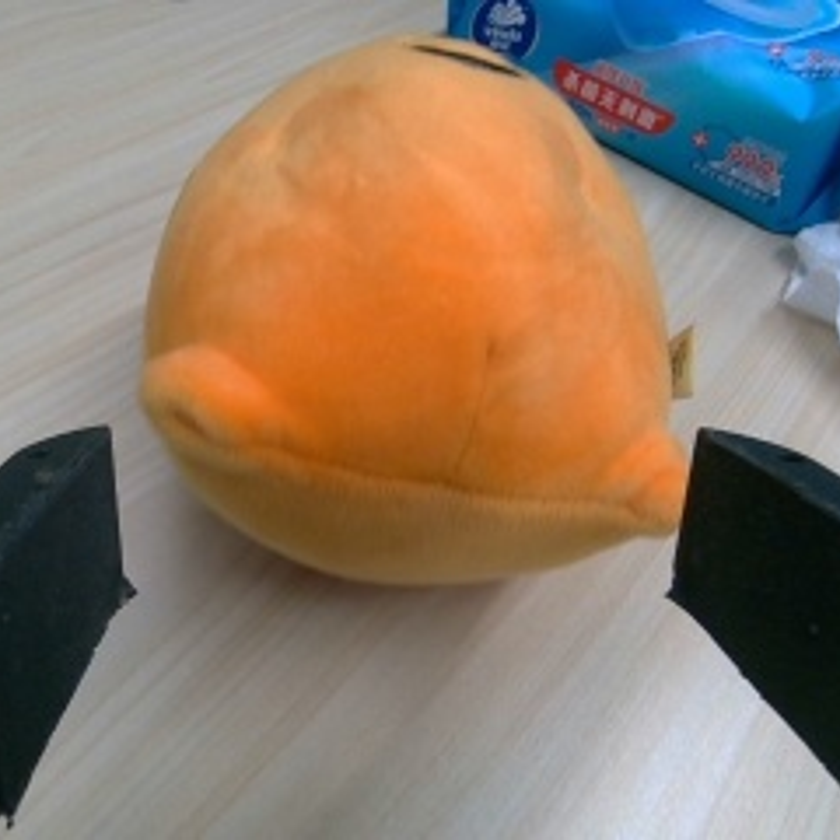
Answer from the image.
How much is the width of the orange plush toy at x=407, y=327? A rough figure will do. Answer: 105 millimeters
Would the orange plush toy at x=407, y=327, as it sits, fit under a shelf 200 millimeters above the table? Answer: Yes
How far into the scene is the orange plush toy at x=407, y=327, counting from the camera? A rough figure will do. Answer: 133 millimeters
